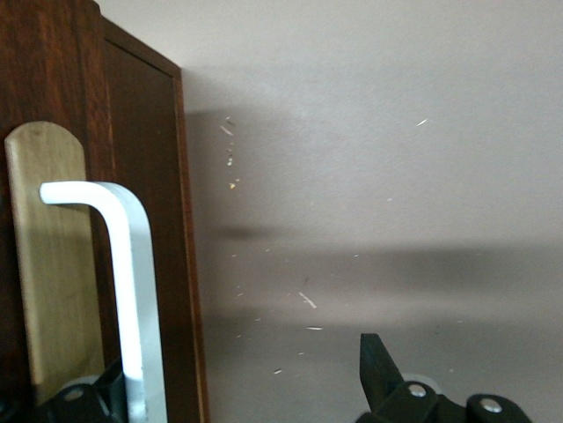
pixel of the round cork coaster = Round cork coaster not visible
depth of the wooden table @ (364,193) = Not found
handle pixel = (133,291)
